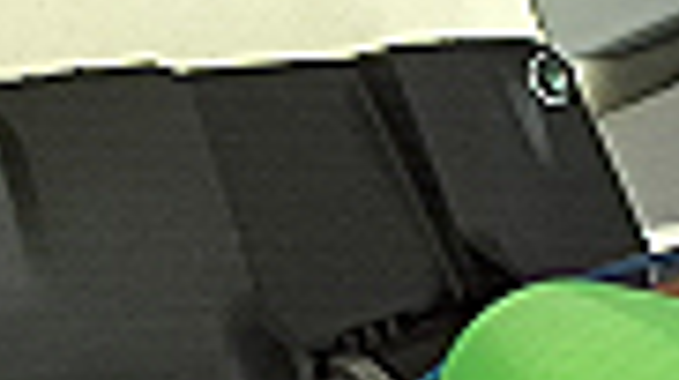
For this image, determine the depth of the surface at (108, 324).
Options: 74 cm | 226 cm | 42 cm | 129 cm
42 cm
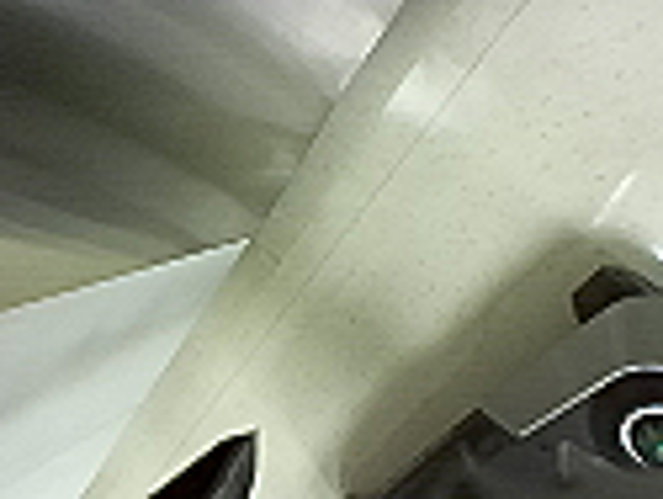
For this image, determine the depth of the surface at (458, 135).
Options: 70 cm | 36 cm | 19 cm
70 cm
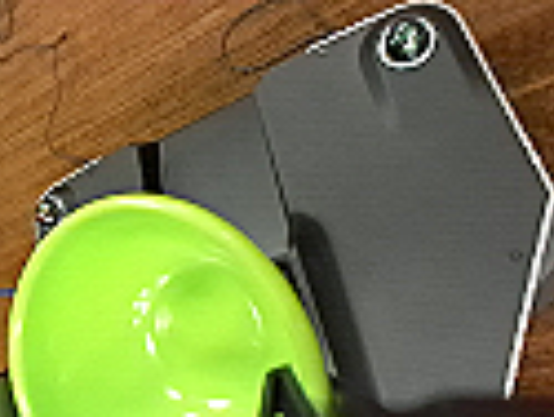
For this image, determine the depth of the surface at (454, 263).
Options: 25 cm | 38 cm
38 cm
